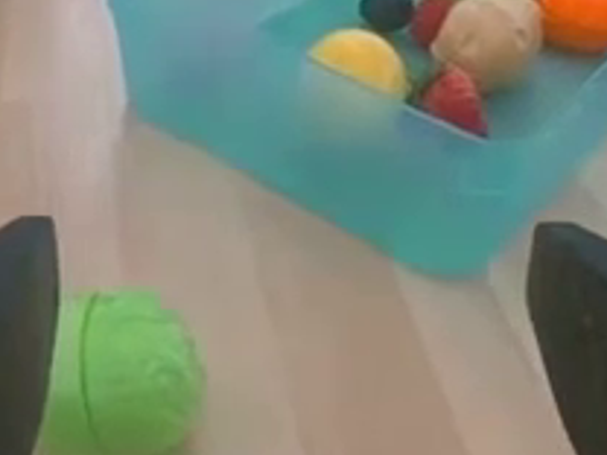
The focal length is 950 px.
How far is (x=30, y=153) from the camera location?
371mm

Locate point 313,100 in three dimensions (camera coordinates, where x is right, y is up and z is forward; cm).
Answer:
(0.3, 4.5, 33.2)

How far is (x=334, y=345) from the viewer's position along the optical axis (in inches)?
12.55

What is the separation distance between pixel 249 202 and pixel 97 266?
6.7 centimetres

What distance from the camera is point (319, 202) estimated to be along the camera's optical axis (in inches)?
14.21

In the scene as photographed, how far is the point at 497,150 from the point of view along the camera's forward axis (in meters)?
0.30

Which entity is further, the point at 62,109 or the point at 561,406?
the point at 62,109

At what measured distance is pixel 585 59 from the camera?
1.562 ft

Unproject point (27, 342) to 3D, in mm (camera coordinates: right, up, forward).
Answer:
(-27, -11, 92)

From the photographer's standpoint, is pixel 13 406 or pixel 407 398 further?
pixel 407 398

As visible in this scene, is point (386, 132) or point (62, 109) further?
point (62, 109)

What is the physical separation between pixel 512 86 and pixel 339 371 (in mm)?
196

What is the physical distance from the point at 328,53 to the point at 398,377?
0.13m

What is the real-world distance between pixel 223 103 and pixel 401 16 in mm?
136

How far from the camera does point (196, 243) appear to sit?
1.133 feet

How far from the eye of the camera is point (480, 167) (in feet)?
1.01

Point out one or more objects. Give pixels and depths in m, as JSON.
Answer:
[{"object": "green ball", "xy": [124, 374], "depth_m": 0.254}]

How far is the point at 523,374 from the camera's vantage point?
32.2 cm
